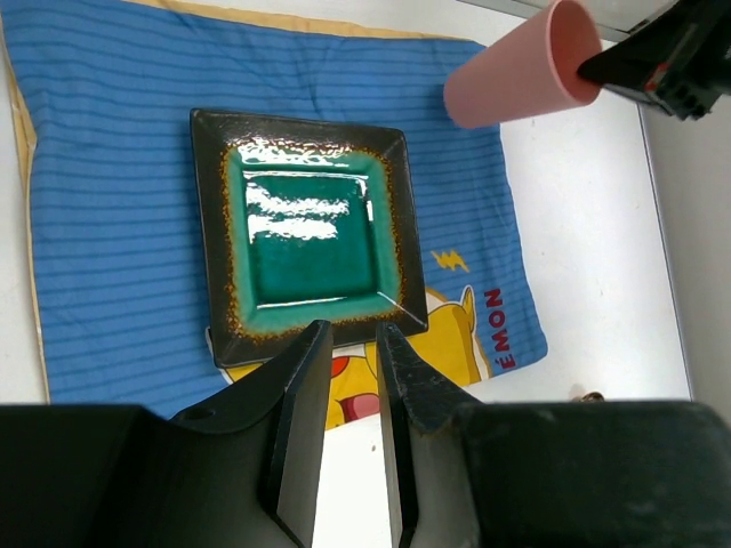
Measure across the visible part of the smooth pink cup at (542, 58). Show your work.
Actual span ≈ 13.6 cm
Edges: (449, 78), (600, 46)
Span in the image = √((600 - 449)² + (78 - 46)²) = 154 px
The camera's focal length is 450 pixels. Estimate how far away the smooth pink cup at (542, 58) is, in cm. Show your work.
Distance from the camera = focal length · actual span / span in the image = 450 · 13.6 / 154 = 39.7 cm
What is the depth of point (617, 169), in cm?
67.2
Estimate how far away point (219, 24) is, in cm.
38.3
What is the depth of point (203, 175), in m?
0.354
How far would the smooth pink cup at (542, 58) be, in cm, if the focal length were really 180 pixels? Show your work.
Distance from the camera = focal length · actual span / span in the image = 180 · 13.6 / 154 = 15.9 cm
